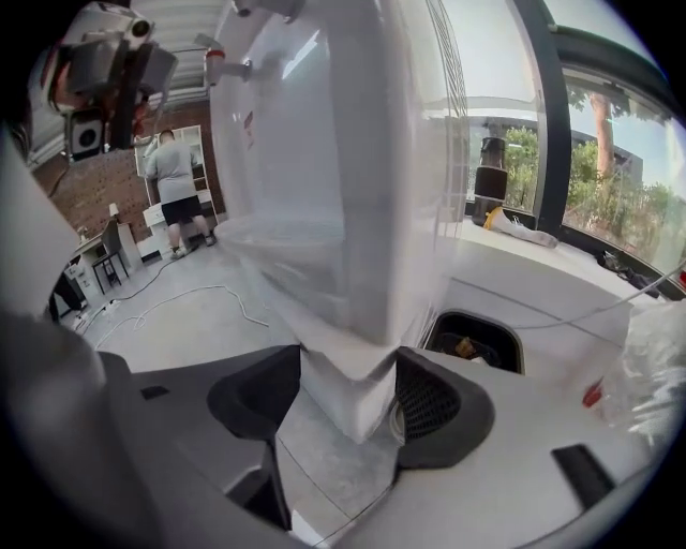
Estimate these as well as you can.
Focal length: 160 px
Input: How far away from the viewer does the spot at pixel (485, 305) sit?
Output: about 11.1 in
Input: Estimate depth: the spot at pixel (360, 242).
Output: about 3.1 in
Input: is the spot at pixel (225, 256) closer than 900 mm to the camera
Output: no
